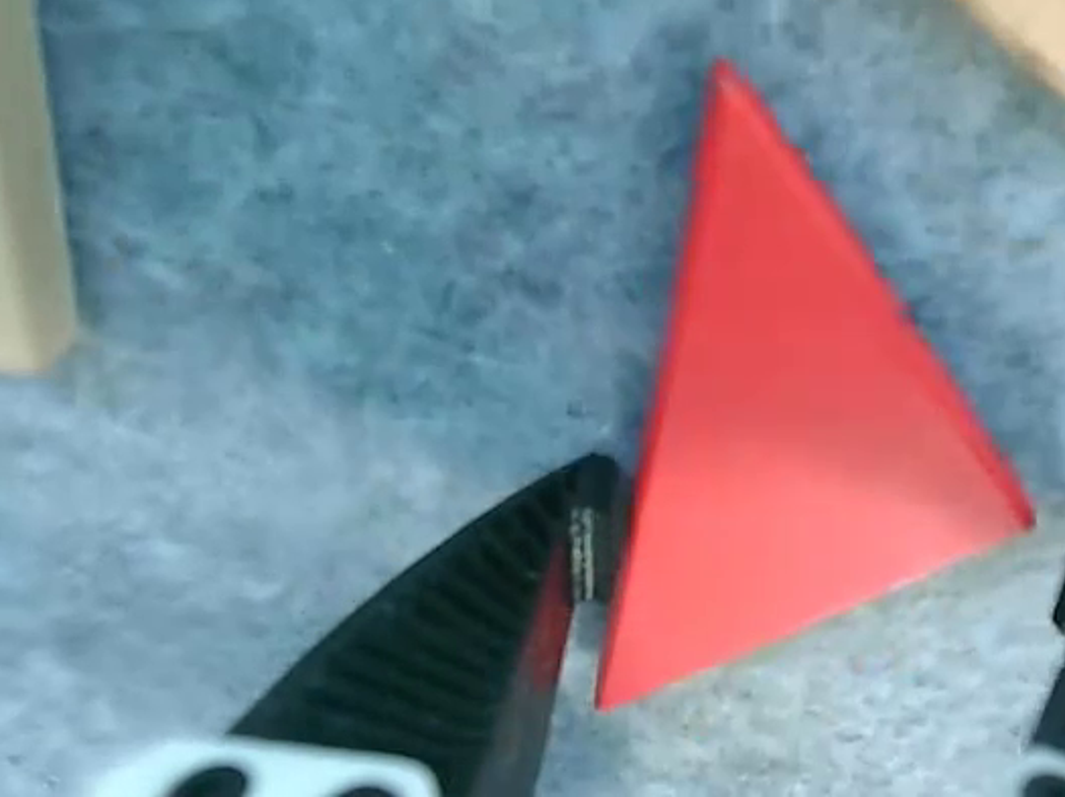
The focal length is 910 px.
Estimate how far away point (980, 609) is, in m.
0.129
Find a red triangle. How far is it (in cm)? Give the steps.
Pixel: (820, 471)
Edge pixels: (660, 385), (993, 448)
Span in pixels = √((993 − 660)² + (448 − 385)²) = 339 px
Real span ≈ 3.9 cm
Distance from the camera = focal length × real span / span in pixels = 910 × 3.9 / 339 = 10.5 cm
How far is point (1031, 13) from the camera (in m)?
0.079
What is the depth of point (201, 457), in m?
0.122
